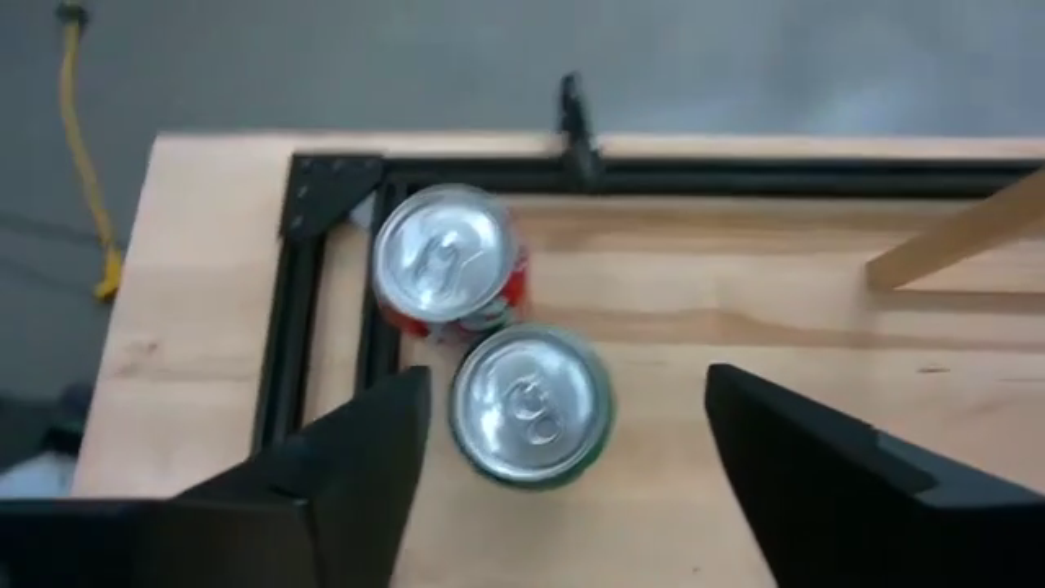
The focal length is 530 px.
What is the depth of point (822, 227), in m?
0.332
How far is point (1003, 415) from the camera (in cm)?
29.9
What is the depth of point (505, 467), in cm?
19.1
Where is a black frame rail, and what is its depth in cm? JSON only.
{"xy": [335, 180], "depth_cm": 33.4}
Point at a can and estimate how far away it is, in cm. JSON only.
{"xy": [531, 392], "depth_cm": 19.9}
